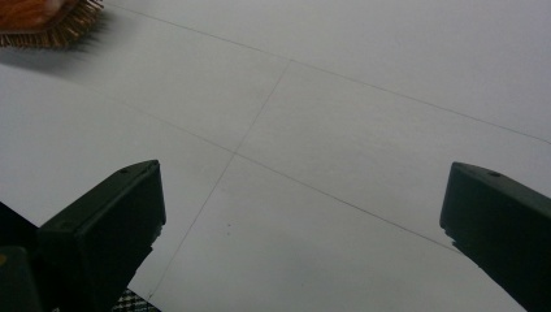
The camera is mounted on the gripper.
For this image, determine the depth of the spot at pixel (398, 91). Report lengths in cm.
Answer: Around 21.2 cm.
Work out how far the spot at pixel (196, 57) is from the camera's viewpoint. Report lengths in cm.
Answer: Around 24.8 cm.
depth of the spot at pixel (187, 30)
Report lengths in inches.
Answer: Around 10.3 in.
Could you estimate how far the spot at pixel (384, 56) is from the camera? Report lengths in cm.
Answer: Around 22.6 cm.
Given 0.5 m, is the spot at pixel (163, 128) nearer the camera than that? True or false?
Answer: True.
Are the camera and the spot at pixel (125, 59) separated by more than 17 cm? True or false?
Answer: True.
